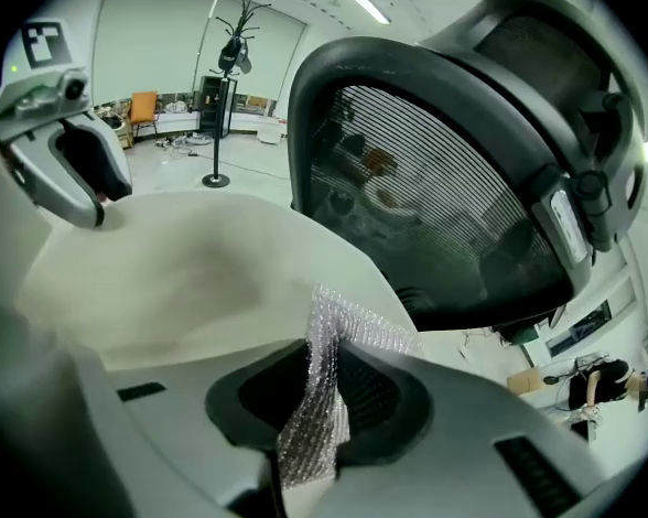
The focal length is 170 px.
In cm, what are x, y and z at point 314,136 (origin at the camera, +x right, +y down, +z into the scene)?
(-1.0, -12.1, 14.1)

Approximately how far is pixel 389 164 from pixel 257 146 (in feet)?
10.66

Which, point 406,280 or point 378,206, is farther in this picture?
point 406,280

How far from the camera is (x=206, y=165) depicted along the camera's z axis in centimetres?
166.6

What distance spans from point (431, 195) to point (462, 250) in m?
0.10

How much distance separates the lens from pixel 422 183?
14.0 cm

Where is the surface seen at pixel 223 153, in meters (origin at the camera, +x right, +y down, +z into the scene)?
(-1.471, -1.527, 1.967)

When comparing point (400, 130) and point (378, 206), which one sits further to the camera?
point (378, 206)

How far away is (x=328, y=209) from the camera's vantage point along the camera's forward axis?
0.706 feet

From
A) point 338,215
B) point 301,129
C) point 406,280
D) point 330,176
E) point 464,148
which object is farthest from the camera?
point 406,280

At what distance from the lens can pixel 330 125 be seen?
0.13 meters

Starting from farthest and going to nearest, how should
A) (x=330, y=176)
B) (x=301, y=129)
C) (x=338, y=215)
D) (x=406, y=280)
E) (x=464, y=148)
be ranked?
1. (x=406, y=280)
2. (x=338, y=215)
3. (x=330, y=176)
4. (x=301, y=129)
5. (x=464, y=148)

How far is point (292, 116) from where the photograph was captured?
5.07 inches

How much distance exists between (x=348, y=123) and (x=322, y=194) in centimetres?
8.8

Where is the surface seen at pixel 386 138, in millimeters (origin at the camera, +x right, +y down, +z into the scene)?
(54, -106, 121)

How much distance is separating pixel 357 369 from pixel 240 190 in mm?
1947

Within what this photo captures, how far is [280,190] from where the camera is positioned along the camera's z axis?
1860mm

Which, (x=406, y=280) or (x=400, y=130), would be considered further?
(x=406, y=280)

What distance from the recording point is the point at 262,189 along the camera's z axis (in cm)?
175.3

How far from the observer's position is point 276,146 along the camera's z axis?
2743mm

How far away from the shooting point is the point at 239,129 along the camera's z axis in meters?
2.58

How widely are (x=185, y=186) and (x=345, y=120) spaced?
1.99 meters

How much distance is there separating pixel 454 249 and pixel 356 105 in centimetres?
20.0
